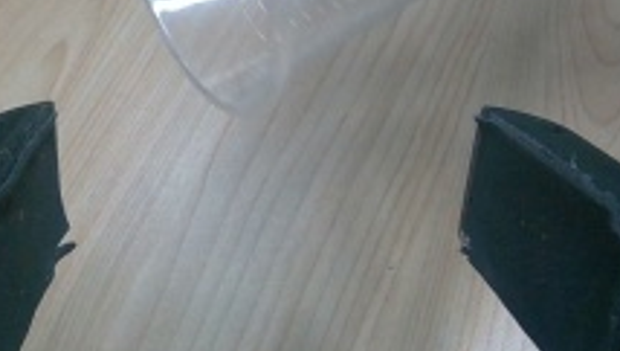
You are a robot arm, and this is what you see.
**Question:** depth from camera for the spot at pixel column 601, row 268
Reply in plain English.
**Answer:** The spot at pixel column 601, row 268 has a depth from the camera of 7.6 cm.

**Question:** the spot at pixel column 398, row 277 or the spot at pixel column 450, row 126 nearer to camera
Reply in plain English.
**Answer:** Between the spot at pixel column 450, row 126 and the spot at pixel column 398, row 277, the nearer to the camera turns out to be the spot at pixel column 398, row 277.

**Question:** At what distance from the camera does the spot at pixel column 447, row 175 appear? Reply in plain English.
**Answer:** The spot at pixel column 447, row 175 appears at a camera distance of 23.5 cm.

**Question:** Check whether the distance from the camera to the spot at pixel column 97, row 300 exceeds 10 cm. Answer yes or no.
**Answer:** yes

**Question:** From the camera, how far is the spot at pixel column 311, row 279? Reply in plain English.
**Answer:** In this image, the depth of the spot at pixel column 311, row 279 is roughly 21.5 cm.

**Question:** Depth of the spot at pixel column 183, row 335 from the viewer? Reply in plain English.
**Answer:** The image puts the spot at pixel column 183, row 335 at a depth of 20.5 cm.

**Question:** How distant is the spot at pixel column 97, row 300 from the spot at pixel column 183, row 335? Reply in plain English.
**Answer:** A string stretched from the spot at pixel column 183, row 335 to the spot at pixel column 97, row 300 would measure 3.4 cm.

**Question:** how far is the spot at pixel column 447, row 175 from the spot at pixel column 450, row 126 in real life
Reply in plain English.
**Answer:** The Euclidean distance from the spot at pixel column 450, row 126 to the spot at pixel column 447, row 175 measures 2.2 cm.

